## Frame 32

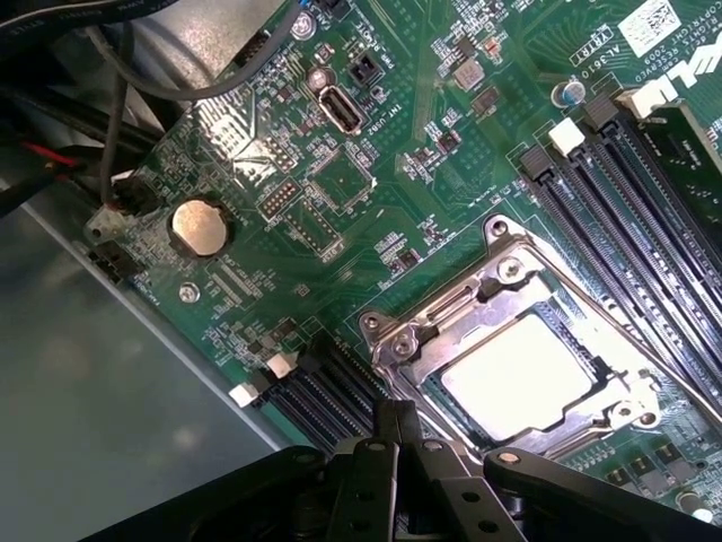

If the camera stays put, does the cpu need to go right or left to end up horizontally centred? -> Left
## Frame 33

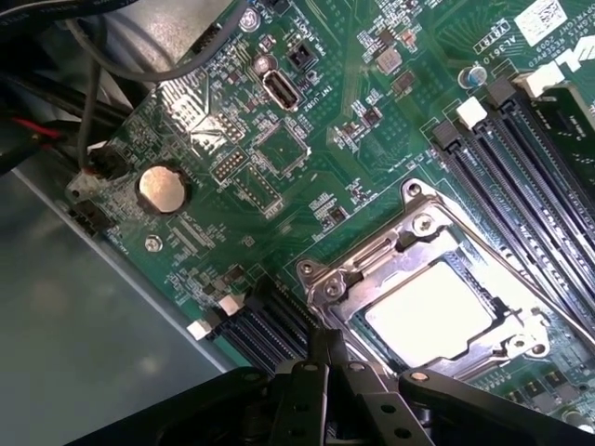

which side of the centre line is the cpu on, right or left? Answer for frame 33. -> Right
